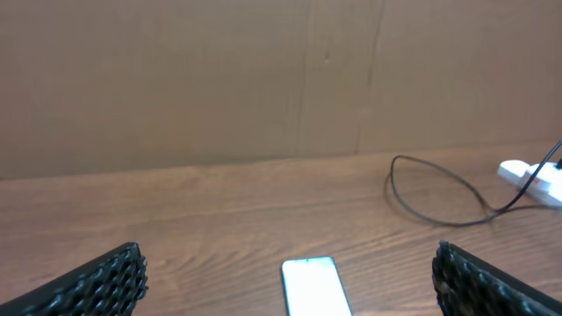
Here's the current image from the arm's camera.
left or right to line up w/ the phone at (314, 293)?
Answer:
right
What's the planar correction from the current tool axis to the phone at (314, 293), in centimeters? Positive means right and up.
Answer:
[4.2, -24.2]
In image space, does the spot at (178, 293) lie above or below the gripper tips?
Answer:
below
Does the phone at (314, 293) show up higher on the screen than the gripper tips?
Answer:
no
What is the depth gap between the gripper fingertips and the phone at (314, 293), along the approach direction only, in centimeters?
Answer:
17.9
